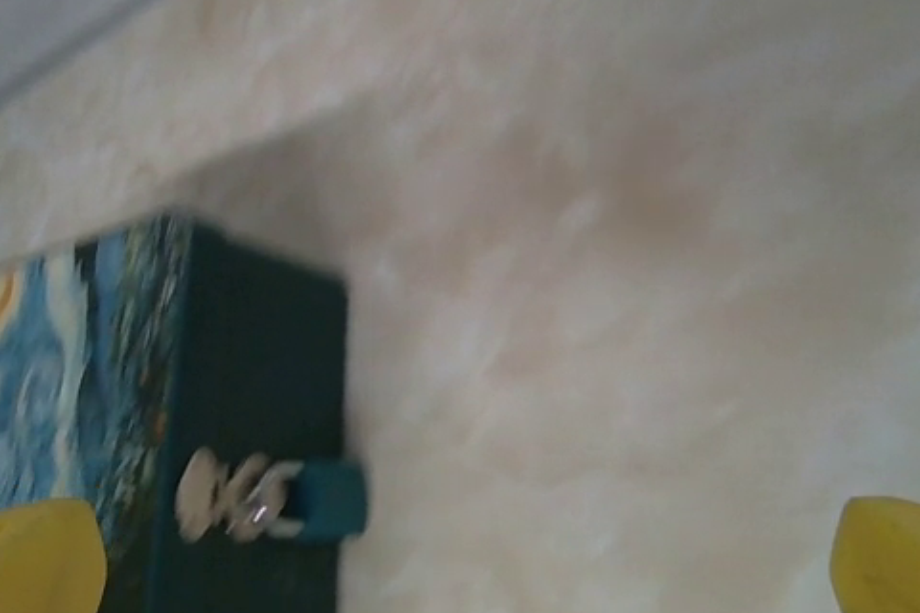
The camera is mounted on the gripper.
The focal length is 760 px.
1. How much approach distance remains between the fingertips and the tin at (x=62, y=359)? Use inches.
That'd be 5.4 in.
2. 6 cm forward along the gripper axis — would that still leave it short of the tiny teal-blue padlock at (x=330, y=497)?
Yes
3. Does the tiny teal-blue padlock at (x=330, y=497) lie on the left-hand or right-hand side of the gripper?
Left!
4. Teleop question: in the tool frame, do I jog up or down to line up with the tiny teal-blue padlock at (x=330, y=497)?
Move the gripper down.
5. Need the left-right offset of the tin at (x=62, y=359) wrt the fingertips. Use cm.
Something like 13.2 cm left.
